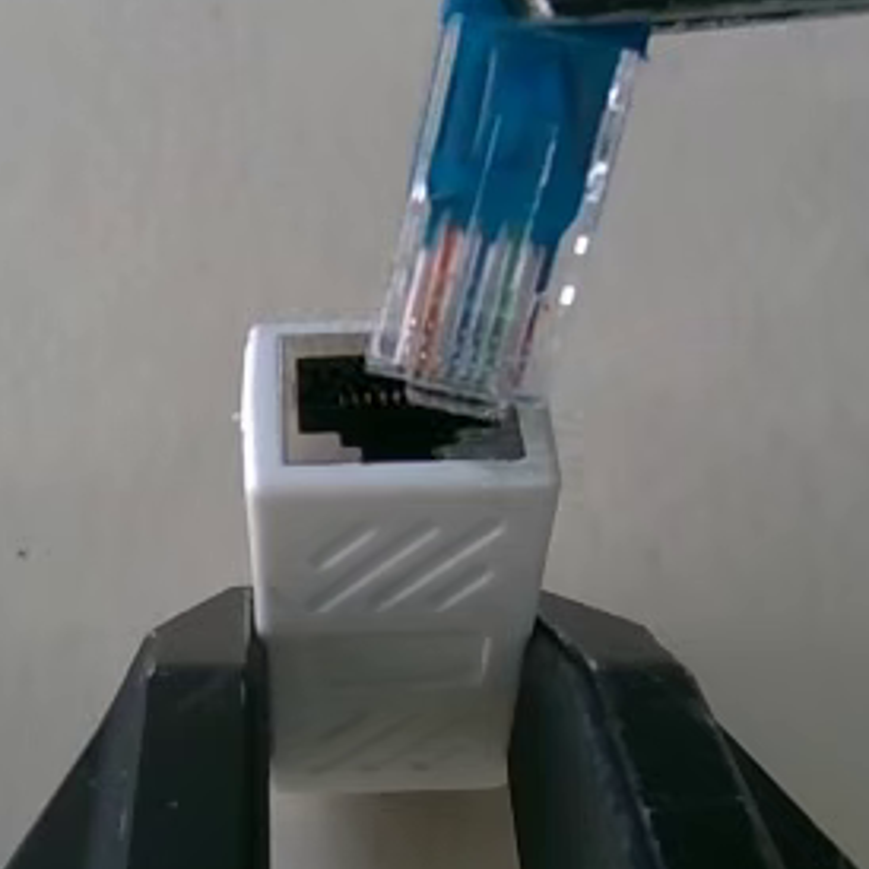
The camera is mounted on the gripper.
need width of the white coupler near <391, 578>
Approx. 0.020 metres.

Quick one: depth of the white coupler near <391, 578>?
Approx. 0.086 metres.

